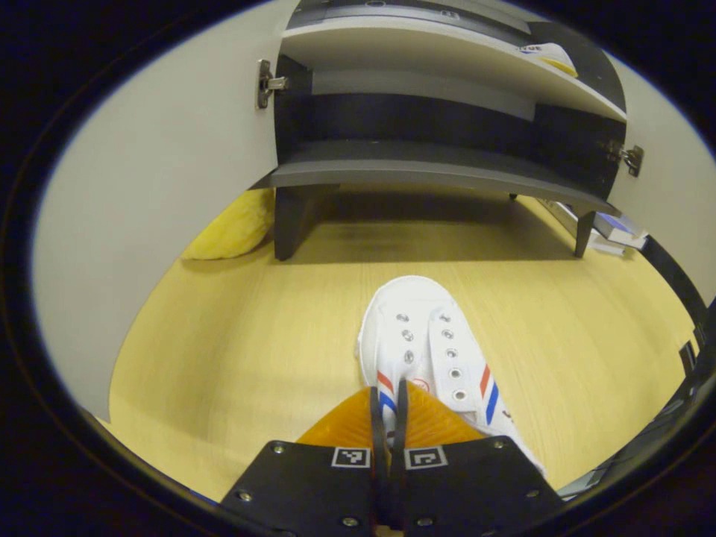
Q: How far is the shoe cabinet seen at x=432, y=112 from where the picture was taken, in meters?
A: 0.340 meters
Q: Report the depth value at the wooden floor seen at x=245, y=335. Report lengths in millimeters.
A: 223 millimeters
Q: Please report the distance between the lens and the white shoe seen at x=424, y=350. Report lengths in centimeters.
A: 15.4 centimeters
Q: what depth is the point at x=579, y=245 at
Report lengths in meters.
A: 0.278 meters
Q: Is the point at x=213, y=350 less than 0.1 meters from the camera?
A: No
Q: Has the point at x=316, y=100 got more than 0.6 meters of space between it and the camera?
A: No
